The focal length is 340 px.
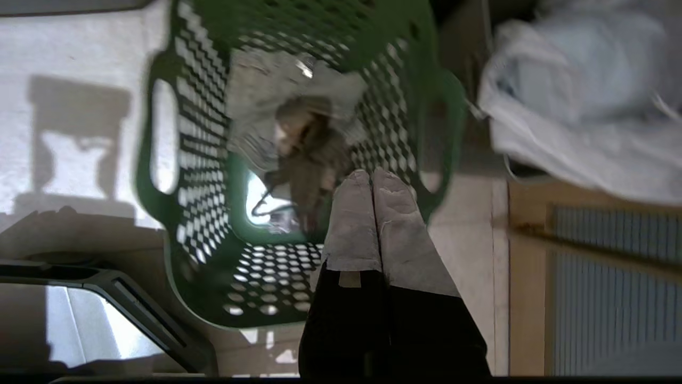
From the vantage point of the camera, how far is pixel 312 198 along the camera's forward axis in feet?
1.910

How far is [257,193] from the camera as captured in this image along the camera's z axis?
58.6cm

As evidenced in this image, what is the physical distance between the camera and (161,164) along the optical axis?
0.567m

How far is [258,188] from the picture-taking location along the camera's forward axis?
23.03 inches

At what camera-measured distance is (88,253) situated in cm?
54.5

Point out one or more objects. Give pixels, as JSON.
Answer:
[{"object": "grey-green garment", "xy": [311, 155]}]

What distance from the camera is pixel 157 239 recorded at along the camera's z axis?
574mm

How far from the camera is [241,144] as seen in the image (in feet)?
1.808
